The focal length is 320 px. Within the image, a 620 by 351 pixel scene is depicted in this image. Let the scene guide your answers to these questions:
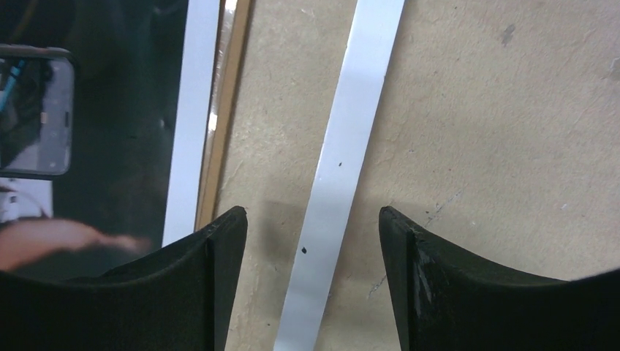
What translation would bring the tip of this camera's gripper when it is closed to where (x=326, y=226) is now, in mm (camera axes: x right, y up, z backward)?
(7, -8, -12)

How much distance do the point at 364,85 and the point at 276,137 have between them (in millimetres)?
52

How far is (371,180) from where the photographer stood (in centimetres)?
16.5

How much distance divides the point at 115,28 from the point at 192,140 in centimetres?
7.0

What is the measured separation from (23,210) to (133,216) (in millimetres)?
65

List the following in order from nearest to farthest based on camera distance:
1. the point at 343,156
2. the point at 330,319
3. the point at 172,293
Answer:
1. the point at 172,293
2. the point at 343,156
3. the point at 330,319

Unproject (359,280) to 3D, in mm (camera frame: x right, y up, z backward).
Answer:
(23, -54, -172)

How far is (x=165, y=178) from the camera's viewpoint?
16.9cm

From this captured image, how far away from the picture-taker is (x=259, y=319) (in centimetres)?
17.7

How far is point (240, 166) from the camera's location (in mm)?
168

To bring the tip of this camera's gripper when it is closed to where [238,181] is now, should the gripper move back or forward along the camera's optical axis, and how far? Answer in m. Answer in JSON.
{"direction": "forward", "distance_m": 0.020}

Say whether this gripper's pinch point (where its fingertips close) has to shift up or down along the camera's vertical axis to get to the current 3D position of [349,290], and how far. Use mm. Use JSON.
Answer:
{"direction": "down", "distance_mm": 44}

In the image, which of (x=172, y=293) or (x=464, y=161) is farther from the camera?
(x=464, y=161)

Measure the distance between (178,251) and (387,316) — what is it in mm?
126

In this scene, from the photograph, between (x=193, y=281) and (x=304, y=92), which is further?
(x=304, y=92)

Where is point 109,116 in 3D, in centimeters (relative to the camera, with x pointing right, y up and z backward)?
(-11.0, 3.4, -16.8)

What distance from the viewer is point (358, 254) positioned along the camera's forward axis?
0.558 feet

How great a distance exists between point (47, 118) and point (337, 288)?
7.18 inches

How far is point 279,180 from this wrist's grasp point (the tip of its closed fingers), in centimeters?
3.0

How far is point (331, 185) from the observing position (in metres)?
0.15

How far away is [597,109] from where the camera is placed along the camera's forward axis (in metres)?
0.15

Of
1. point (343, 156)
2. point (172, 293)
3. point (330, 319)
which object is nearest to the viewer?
point (172, 293)

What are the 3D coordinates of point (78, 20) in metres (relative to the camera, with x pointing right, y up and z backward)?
(-0.124, 0.084, -0.163)

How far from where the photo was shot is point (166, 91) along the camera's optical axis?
6.46 inches

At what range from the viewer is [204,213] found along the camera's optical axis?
0.17m

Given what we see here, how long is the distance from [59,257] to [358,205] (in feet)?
0.56

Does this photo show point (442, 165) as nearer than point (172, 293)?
No
